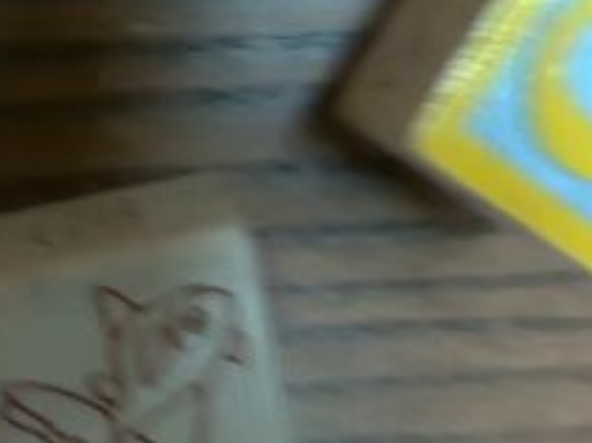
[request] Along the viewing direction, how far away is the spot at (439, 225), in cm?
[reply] 12.0 cm
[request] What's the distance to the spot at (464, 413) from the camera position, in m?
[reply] 0.127 m
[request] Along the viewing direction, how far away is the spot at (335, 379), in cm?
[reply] 12.2 cm
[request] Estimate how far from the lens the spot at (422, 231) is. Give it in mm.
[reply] 120 mm
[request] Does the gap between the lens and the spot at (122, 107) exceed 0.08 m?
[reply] yes
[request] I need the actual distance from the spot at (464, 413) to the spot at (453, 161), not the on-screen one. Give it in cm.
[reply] 5.3 cm
